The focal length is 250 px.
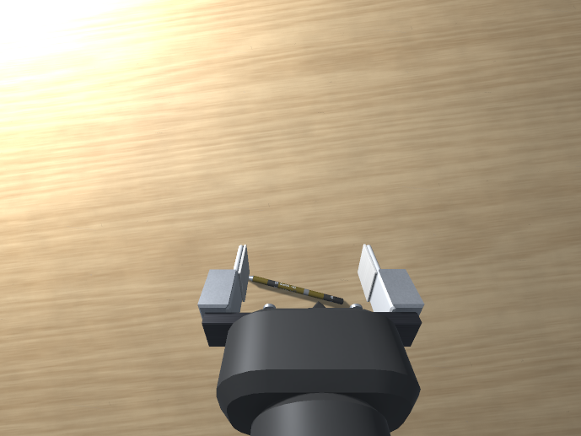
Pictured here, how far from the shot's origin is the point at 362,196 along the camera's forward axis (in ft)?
1.16

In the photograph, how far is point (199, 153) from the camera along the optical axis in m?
0.36

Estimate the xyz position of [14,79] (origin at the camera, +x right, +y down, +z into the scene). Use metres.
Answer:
(-0.415, -0.208, 0.377)

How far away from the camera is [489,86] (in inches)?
14.54

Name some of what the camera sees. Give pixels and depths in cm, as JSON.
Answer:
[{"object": "pen", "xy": [296, 289], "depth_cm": 33.4}]

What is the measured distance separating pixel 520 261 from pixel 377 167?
226 mm

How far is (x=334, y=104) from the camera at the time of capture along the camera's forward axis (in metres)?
0.37

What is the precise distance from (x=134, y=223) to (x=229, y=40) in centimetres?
30.4

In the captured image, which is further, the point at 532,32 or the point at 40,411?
the point at 532,32

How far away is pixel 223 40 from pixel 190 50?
0.169 feet

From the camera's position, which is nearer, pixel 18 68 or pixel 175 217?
pixel 175 217

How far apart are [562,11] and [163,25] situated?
1.934 ft

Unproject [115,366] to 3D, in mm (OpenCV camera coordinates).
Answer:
(-233, 198, 334)

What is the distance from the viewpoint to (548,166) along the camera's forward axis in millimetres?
357

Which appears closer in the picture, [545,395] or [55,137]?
[545,395]

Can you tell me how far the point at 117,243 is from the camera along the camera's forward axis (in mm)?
351

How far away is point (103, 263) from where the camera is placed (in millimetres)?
348

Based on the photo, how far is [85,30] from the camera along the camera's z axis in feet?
1.26
